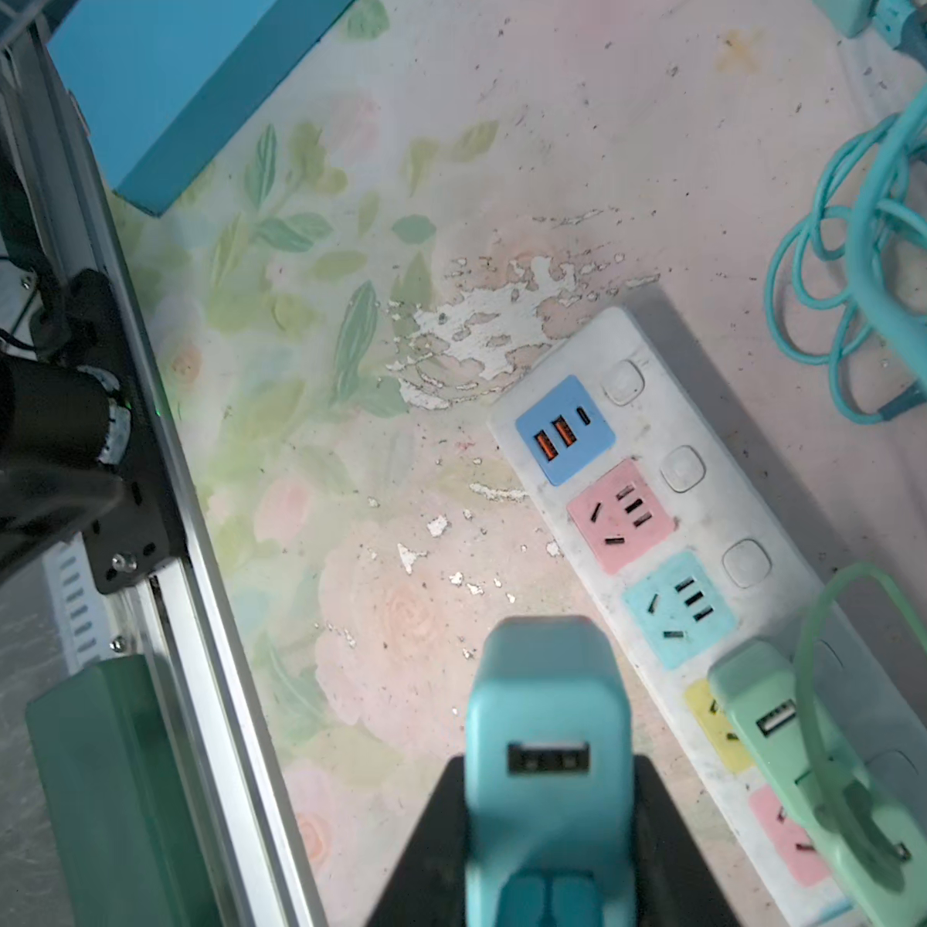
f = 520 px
Q1. I need to know whether the free pink socket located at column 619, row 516 is too wide for fingers that open to 70 millimetres. Is it? Return a boolean.
A1. false

Q2. Relative to the white power strip located at column 711, row 523, how far left/right, up/down and forward/back is the free pink socket located at column 619, row 516, using the camera's directions? [millimetres] No need to be exact.
A2. 35 millimetres left / 2 millimetres up / 11 millimetres forward

